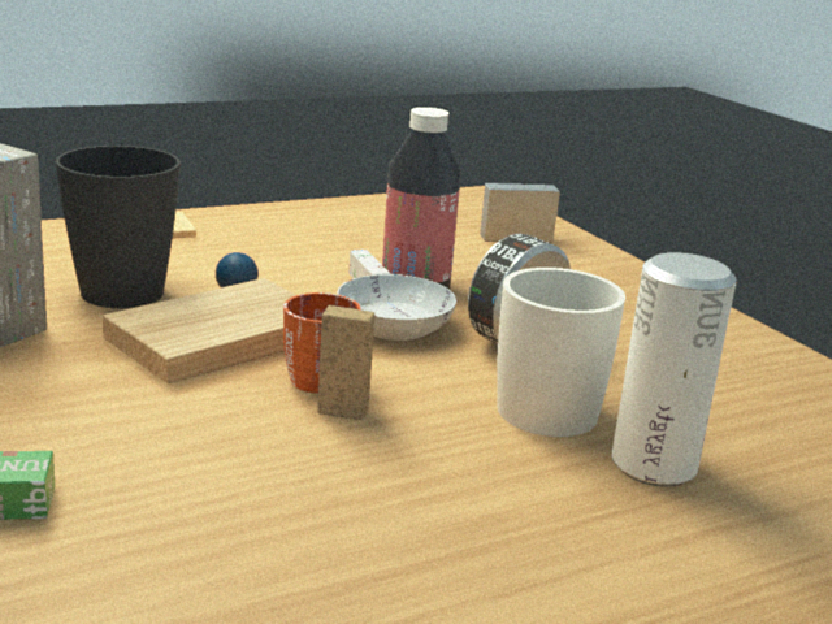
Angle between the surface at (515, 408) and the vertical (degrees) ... 7°
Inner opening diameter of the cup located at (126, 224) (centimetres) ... 8.7 centimetres
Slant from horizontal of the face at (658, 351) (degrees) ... 90°
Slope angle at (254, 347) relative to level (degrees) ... 90°
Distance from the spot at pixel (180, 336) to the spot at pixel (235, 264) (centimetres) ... 12.2 centimetres
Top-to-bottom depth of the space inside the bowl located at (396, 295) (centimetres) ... 2.0 centimetres
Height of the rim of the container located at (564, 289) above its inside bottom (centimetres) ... 8.6 centimetres
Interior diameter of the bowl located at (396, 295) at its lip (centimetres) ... 9.0 centimetres
